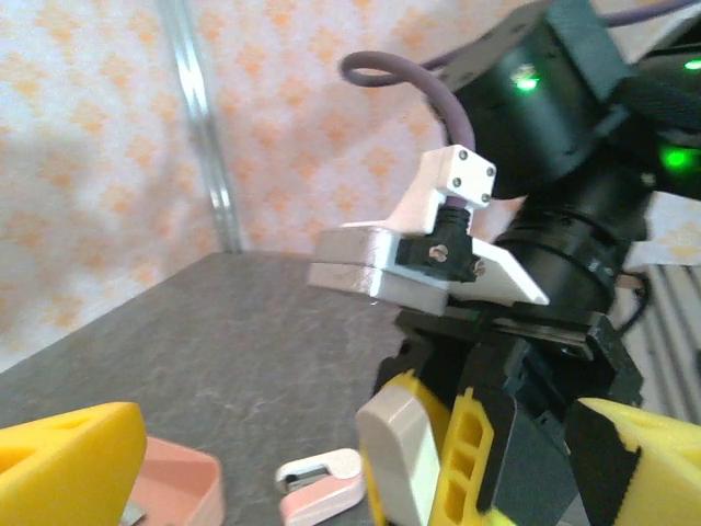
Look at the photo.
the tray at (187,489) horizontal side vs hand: left
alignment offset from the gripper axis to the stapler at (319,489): 22 millimeters left, 204 millimeters down
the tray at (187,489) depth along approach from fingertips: 155 millimeters
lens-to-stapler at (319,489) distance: 303 millimeters
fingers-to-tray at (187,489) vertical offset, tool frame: 235 millimeters down
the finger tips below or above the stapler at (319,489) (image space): above
